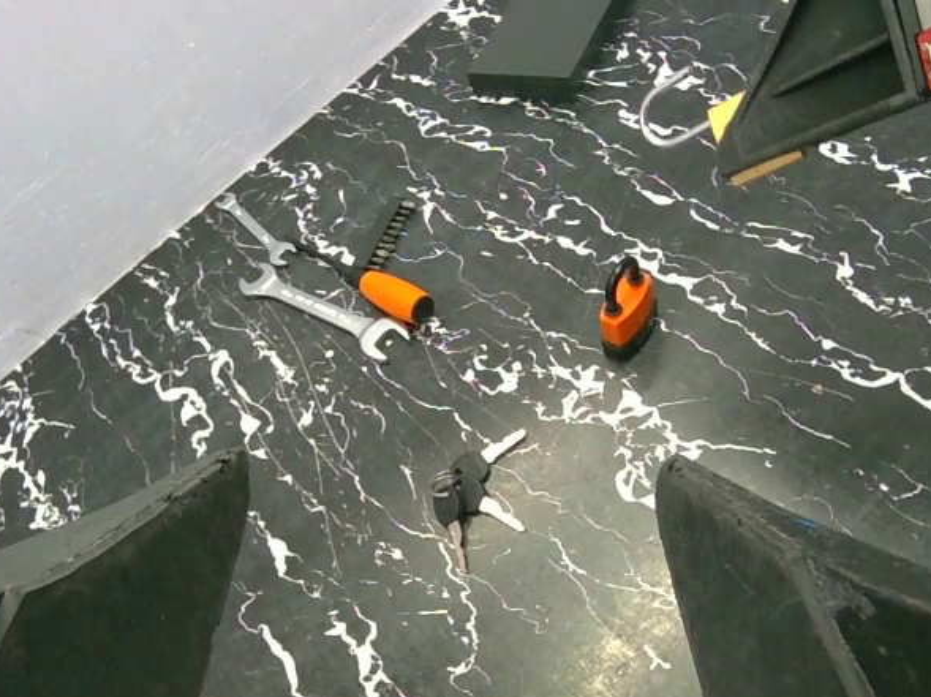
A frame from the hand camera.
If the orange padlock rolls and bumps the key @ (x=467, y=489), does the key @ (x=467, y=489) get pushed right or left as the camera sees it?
Left.
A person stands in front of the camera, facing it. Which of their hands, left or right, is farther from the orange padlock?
Right.
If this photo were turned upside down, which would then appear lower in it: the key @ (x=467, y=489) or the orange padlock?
The orange padlock.
